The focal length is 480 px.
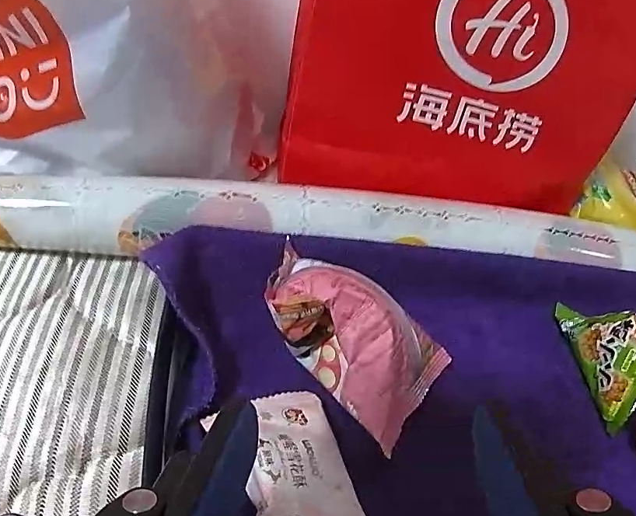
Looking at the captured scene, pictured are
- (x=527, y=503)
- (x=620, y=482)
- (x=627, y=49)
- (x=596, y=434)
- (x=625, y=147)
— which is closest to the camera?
(x=527, y=503)

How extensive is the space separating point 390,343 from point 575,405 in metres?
0.132

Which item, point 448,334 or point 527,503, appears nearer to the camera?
point 527,503

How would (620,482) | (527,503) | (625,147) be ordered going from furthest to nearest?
(625,147), (620,482), (527,503)

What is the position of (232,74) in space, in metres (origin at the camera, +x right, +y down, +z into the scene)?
(-0.057, -0.119, 0.290)

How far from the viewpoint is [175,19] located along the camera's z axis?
221 millimetres

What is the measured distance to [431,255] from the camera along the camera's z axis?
0.852ft

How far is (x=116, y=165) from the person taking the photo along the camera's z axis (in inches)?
9.86

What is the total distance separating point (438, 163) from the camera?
0.303 meters

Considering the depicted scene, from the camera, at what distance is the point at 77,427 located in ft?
0.600

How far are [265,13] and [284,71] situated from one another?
0.169 feet

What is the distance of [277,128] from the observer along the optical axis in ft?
1.247

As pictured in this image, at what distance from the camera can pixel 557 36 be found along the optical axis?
0.786ft

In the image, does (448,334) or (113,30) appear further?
(448,334)

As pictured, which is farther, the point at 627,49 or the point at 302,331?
the point at 627,49

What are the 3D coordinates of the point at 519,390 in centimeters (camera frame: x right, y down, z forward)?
(10.7, 7.1, 23.2)

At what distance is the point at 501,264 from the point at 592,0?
0.575 feet

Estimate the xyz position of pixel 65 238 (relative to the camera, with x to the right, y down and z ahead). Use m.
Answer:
(-0.140, -0.012, 0.239)

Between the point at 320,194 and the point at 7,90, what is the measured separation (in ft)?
0.618

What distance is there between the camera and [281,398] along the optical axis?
202mm

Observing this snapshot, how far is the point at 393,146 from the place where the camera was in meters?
0.297

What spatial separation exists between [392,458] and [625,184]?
349mm

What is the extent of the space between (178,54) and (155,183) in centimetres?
7.1
